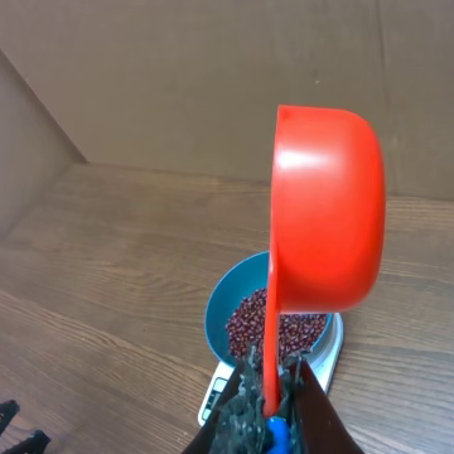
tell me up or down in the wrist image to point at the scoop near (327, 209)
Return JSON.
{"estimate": "up"}
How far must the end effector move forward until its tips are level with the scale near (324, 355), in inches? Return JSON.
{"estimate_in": 13.1}
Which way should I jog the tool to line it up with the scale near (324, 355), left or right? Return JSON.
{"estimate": "right"}
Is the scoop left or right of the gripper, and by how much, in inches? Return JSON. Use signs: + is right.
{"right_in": 0.4}
